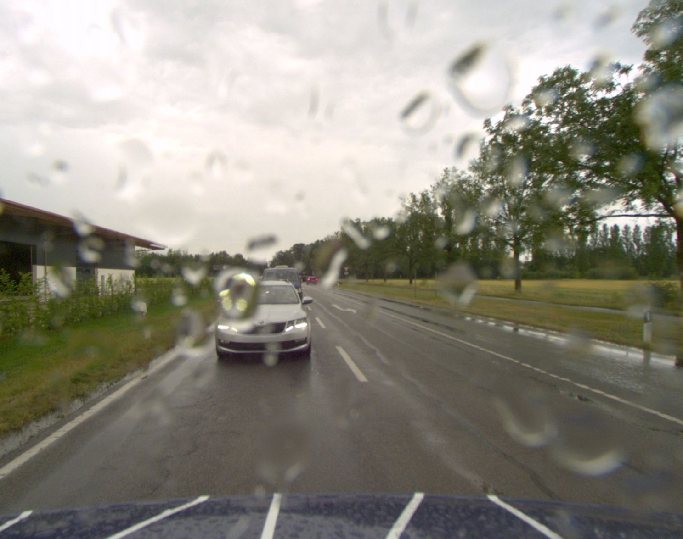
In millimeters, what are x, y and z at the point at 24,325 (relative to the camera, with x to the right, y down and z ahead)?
(-9224, 1633, 10818)

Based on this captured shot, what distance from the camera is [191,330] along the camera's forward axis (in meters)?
11.4

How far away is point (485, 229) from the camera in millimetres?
33307

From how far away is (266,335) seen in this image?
688 centimetres

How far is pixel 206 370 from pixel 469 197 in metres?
28.8

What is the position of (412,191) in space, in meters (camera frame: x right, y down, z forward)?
(6.98, -8.04, 45.99)

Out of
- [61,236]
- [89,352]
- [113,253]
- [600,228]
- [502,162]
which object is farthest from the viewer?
[113,253]

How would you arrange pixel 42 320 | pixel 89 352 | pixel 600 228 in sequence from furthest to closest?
1. pixel 600 228
2. pixel 42 320
3. pixel 89 352

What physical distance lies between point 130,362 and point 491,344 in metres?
6.92

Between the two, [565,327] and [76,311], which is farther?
[76,311]

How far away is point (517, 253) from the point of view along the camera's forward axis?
112 ft

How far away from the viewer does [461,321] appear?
40.8 feet

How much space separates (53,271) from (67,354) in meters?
38.0

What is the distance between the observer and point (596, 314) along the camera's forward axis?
53.6 feet

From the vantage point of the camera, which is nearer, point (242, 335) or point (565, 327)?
point (242, 335)

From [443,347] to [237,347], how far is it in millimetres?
3892

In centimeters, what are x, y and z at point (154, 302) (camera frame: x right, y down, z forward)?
(-1091, 191, 2269)

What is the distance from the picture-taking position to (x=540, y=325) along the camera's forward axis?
522 inches

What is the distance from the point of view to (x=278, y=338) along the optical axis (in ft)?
23.6

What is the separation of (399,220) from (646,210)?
124 ft

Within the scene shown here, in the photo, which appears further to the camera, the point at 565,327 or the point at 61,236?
the point at 61,236

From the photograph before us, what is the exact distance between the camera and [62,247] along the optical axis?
41.2m

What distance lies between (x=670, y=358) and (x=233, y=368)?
29.5 ft
